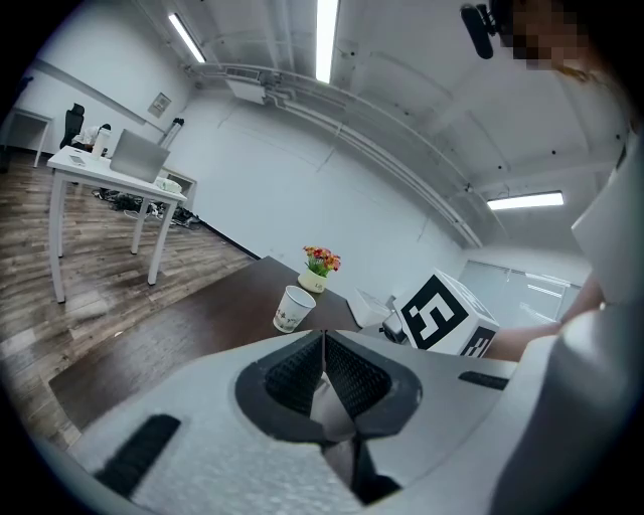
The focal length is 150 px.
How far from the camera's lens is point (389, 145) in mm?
2436

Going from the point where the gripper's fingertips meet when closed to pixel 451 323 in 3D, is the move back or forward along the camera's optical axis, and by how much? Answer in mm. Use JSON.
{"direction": "back", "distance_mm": 23}

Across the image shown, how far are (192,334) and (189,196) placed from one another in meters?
3.80

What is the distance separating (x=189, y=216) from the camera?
2252 millimetres

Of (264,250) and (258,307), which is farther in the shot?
(264,250)

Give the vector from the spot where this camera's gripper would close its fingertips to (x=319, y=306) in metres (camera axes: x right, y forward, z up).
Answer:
(-0.015, 0.430, -0.131)

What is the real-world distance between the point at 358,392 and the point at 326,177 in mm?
3056

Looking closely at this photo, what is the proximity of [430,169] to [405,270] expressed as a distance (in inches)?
86.06

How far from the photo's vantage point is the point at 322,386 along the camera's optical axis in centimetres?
21.8

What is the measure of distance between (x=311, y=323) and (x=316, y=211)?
2554 mm

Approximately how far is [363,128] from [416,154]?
3.819ft

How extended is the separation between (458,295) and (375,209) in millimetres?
3017

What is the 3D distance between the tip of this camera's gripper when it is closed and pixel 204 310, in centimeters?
25.4

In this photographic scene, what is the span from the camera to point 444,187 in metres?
2.52

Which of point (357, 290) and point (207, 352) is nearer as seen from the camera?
point (207, 352)

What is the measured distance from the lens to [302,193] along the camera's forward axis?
8.842 feet

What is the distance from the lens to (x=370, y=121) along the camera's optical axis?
2.29m

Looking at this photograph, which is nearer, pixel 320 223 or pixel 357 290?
pixel 357 290

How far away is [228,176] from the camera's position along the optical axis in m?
2.55

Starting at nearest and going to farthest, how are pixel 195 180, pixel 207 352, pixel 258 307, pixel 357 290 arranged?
pixel 207 352 < pixel 258 307 < pixel 357 290 < pixel 195 180

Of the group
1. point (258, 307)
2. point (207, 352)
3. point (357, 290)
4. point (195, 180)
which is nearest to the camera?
point (207, 352)

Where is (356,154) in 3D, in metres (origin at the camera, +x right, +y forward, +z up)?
(0.707, 2.663, 2.041)

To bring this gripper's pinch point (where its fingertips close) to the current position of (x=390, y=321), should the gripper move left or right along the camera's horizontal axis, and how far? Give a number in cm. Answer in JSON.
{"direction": "right", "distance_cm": 6.6}

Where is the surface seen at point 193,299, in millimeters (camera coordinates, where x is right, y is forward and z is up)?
(-240, 230, -81)

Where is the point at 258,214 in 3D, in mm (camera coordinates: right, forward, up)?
(-1196, 2695, 785)

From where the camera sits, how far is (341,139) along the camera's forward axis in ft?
8.55

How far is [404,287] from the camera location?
2986mm
